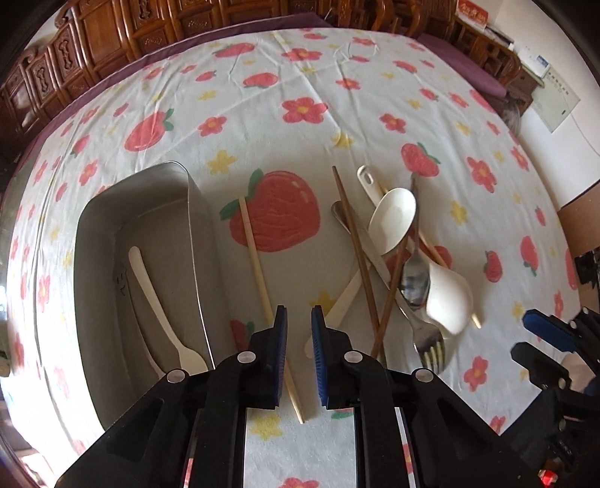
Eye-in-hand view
[request] Which lies at a shorter distance from the camera: the spot at pixel x=446, y=167 or the spot at pixel x=268, y=349?
[reply] The spot at pixel x=268, y=349.
[request] what is distance between the spot at pixel x=308, y=201 and the spot at pixel x=222, y=136
Use centimeters. A rough figure will do.
[reply] 13 centimeters.
[request] Is the separation between the spot at pixel x=486, y=173 and the camera under 50 centimeters? Return a boolean.
[reply] True
[request] For the spot at pixel x=222, y=136 and the spot at pixel x=153, y=232, whose distance to the camera is larger?
[reply] The spot at pixel x=222, y=136.
[request] depth from camera for the spot at pixel x=140, y=158
Use centimeters. A rough figure will do.
[reply] 21 centimeters.
[request] The spot at pixel x=308, y=201 is less than 9.6 centimeters from camera, true? Return a boolean.
[reply] False
